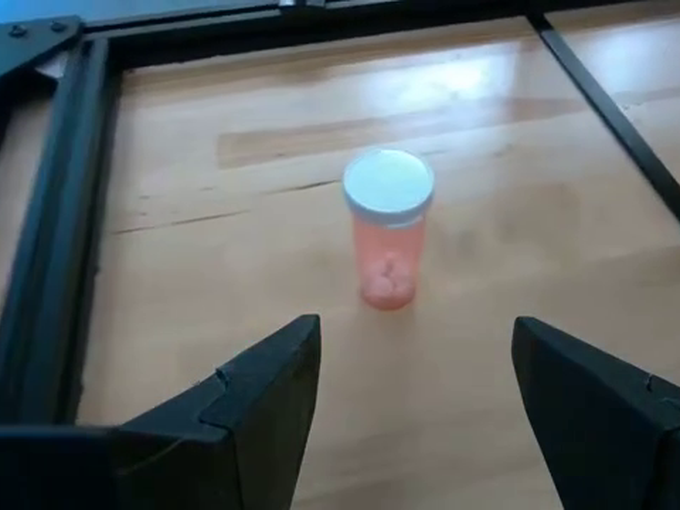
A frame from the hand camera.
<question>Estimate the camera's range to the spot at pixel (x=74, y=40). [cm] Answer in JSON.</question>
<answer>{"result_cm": 25.3}</answer>
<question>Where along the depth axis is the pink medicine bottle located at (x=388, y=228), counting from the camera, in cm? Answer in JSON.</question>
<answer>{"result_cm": 12.9}</answer>
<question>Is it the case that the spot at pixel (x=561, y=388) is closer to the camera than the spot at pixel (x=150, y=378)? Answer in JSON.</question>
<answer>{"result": true}</answer>
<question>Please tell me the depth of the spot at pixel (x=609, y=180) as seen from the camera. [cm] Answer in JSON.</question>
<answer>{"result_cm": 20.0}</answer>
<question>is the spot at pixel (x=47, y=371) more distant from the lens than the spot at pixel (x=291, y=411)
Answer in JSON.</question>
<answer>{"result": true}</answer>
